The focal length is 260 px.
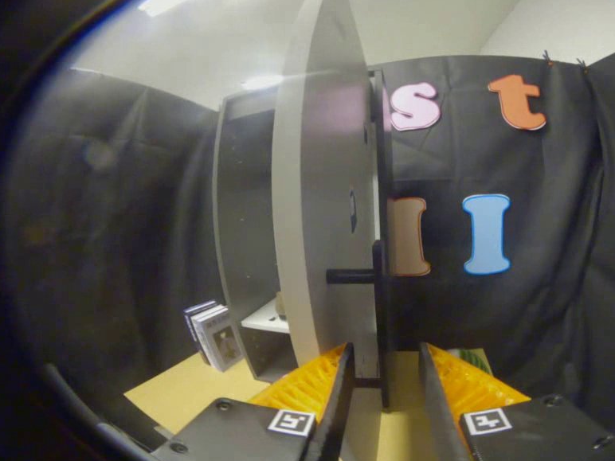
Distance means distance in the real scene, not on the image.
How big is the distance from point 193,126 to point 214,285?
2.931 ft

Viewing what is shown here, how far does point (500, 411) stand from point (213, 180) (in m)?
0.622

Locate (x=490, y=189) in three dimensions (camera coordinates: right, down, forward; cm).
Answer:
(55.3, -15.8, 65.7)

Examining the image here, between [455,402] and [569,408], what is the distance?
0.151 feet

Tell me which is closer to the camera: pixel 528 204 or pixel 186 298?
pixel 528 204

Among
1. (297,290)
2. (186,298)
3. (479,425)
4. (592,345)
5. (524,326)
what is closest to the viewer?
(479,425)

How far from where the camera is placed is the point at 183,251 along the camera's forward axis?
111.2 cm

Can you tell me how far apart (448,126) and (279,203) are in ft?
2.731

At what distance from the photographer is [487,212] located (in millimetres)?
669

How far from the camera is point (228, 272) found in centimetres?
59.2

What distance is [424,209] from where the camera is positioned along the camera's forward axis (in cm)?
78.7

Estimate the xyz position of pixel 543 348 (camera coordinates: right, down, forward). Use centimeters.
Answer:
(83.3, 52.0, 57.3)

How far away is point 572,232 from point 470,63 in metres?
0.778

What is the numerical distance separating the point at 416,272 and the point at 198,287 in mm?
957

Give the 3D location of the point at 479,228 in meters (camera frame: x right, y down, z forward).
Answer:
(0.532, -0.012, 0.692)

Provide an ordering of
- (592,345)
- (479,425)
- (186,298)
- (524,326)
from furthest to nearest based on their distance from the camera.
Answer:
(186,298)
(524,326)
(592,345)
(479,425)

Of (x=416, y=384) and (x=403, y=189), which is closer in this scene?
(x=416, y=384)

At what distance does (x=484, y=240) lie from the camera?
68.5cm

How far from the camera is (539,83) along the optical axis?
0.481 metres

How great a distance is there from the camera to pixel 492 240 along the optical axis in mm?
670

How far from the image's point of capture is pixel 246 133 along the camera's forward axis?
651 millimetres

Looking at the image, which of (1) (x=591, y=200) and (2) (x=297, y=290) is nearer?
(2) (x=297, y=290)

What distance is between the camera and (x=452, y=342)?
78.5 cm
